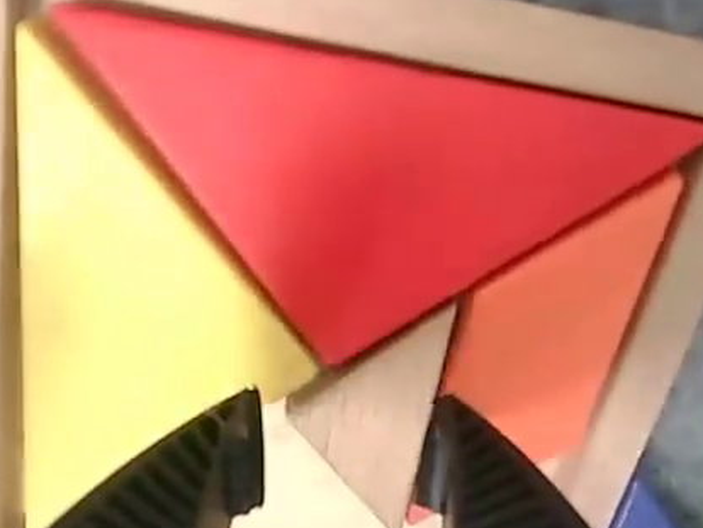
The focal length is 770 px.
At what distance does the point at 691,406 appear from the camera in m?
0.144

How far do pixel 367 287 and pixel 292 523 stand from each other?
2.16 inches

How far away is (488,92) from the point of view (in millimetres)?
112

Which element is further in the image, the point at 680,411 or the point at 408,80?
the point at 680,411

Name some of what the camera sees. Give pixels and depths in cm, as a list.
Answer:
- pale wooden triangle (369, 408): 12.7 cm
- big yellow triangle (124, 331): 12.7 cm
- big red triangle (362, 175): 11.6 cm

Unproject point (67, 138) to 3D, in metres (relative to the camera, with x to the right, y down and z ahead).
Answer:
(-0.043, -0.019, 0.115)

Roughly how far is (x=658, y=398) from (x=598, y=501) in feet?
0.075

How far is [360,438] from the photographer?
5.02 inches

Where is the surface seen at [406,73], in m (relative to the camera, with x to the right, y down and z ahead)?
(0.008, -0.027, 0.110)

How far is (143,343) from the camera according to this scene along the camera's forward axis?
128mm

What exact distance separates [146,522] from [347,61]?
0.219 feet

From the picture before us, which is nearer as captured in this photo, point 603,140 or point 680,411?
point 603,140

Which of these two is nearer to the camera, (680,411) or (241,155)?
(241,155)

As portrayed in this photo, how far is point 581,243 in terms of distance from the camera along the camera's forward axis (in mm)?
122

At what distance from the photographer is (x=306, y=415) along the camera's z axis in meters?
0.134

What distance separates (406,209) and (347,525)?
67mm

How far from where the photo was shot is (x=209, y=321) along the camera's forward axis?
0.126 meters

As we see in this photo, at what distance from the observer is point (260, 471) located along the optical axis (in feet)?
0.366
